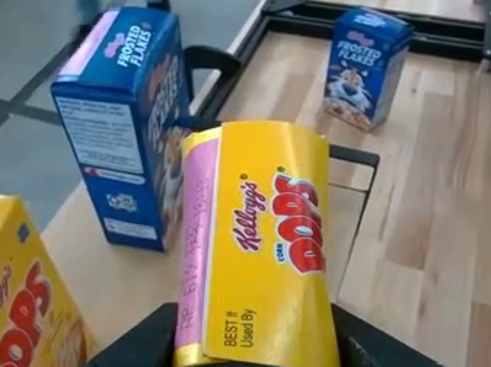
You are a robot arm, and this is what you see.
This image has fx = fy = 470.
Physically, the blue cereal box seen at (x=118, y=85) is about 13.5cm in length.
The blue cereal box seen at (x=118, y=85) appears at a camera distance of 21.1cm.
